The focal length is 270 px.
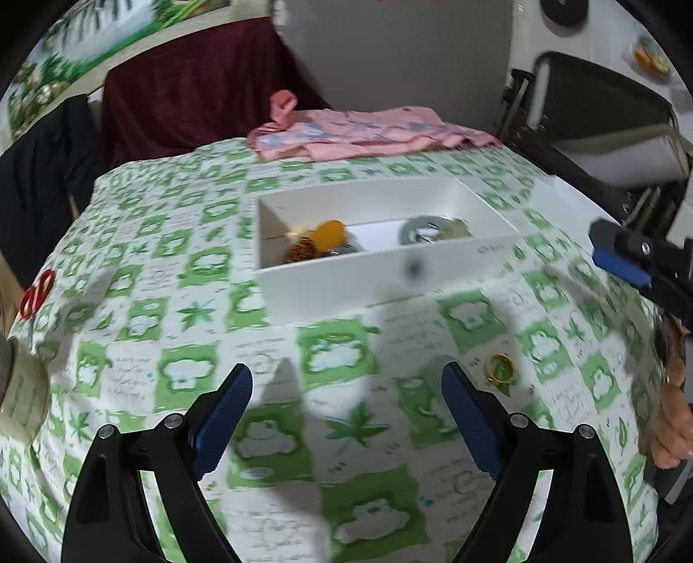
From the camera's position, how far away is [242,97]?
0.397 m

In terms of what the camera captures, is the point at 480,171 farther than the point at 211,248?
Yes

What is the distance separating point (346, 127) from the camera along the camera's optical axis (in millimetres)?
428

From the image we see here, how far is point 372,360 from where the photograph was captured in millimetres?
148

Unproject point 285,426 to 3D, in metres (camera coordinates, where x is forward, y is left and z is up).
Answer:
(0.121, 0.032, -0.066)

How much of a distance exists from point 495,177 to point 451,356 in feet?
1.161

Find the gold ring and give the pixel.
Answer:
(501, 368)

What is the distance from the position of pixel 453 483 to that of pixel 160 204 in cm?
41.8

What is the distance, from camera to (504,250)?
17.7cm

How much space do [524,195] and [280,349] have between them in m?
0.390

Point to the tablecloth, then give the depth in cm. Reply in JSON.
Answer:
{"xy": [143, 312], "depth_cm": 16.3}

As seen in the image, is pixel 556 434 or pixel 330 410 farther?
pixel 330 410

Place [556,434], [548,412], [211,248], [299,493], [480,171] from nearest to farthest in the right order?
[556,434] < [299,493] < [548,412] < [211,248] < [480,171]

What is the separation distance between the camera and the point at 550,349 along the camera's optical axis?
14.9 centimetres

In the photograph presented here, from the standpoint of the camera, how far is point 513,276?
0.197 meters

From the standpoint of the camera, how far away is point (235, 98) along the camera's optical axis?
39.6cm

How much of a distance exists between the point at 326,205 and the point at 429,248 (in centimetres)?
10.3

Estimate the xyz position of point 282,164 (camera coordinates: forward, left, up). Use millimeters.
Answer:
(339, 93, 184)

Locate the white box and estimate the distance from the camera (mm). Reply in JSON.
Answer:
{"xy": [381, 277], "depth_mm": 159}

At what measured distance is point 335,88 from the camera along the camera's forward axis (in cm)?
59.2
